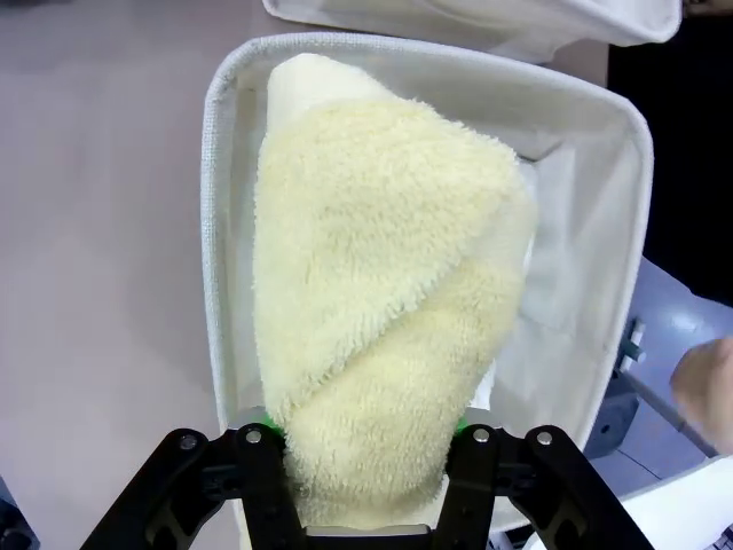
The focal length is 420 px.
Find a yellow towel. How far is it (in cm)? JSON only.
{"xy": [389, 311], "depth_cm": 9.6}
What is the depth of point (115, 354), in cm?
28.2
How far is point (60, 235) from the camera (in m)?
0.246
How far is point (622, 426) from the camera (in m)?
1.191
